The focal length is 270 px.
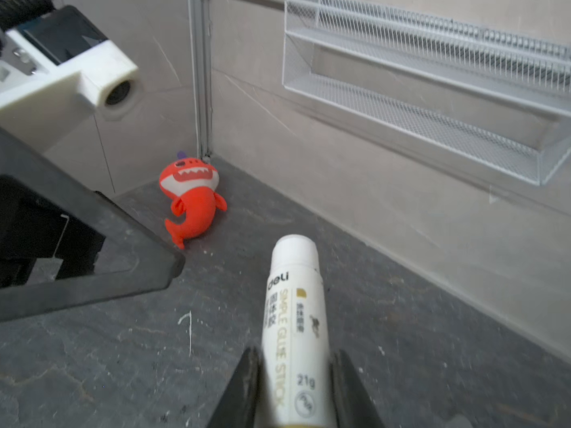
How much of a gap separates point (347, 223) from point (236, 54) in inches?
19.45

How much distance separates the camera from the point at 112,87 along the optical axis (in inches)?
6.06

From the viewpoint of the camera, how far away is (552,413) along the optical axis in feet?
1.349

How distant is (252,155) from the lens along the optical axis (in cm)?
79.5

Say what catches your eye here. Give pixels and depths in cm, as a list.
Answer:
- red shark toy (192,199): 58.1 cm
- white glue stick (294,308): 9.9 cm

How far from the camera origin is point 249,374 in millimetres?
81

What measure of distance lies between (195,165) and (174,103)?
9.84 inches

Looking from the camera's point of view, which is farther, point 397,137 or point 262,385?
point 397,137

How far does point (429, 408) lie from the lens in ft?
1.298

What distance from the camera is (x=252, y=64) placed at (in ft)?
2.210

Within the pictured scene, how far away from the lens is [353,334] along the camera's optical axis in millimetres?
468

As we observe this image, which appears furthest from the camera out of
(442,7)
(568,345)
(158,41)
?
(158,41)

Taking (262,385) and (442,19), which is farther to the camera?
(442,19)

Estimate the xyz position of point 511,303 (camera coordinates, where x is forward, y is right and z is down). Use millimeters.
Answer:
(527, 457, 169)

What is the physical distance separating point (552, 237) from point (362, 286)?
1.099ft

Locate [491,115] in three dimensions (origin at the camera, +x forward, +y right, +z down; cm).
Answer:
(43.0, 34.3, -15.3)

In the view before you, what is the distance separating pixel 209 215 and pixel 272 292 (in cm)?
50.5

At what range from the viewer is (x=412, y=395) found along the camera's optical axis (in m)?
0.407
